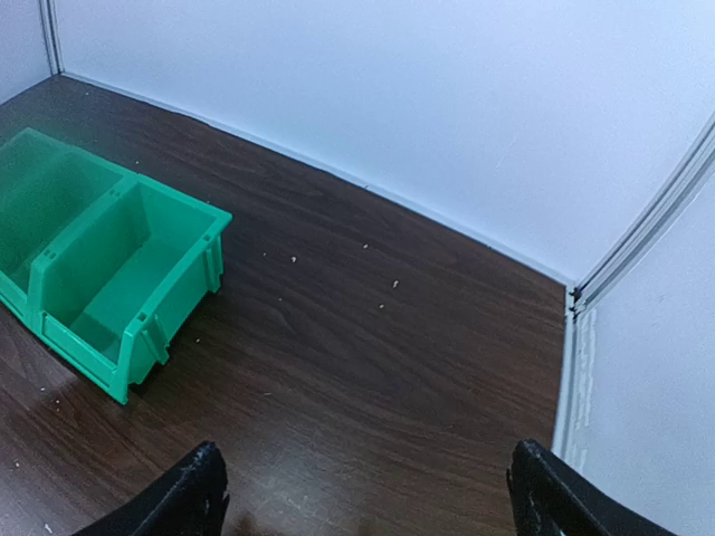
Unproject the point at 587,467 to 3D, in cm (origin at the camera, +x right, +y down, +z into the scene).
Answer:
(23.6, 21.2, 31.2)

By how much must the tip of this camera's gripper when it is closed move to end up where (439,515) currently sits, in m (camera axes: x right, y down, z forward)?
(0.062, 0.152, 0.171)

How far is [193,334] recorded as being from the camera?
0.321 m

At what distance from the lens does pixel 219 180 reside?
46.0 centimetres

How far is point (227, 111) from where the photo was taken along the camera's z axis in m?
0.546

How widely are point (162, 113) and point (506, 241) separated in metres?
0.581

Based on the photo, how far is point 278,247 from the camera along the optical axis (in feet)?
1.344

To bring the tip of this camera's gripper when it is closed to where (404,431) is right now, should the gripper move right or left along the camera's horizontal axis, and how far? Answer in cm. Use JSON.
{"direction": "right", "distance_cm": 3.5}

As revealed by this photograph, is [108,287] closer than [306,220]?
Yes

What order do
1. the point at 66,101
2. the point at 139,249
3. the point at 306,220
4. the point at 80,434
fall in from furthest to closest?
the point at 66,101 → the point at 306,220 → the point at 139,249 → the point at 80,434

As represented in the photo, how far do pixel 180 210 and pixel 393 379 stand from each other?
0.830 feet

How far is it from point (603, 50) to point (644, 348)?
320 mm

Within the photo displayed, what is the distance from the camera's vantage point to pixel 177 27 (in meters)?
0.468

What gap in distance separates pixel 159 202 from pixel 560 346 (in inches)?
18.39

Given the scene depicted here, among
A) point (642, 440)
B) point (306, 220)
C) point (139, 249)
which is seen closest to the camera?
point (642, 440)

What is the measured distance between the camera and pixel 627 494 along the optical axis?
236mm

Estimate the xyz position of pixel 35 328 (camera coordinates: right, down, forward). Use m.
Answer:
(-0.287, 0.055, 0.242)

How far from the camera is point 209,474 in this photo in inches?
3.26

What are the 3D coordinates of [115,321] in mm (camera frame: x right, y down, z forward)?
(-235, 53, 306)

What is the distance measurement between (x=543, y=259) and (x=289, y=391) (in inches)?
15.31

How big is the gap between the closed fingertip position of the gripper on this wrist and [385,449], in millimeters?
226

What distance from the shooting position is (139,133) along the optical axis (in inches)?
19.44

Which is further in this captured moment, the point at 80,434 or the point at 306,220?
the point at 306,220

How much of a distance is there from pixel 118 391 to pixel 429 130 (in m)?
0.433

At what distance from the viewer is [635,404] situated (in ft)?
0.968

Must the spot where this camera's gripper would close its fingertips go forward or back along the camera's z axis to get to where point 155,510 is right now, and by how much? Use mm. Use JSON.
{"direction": "back", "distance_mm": 35}

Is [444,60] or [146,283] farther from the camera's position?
[444,60]
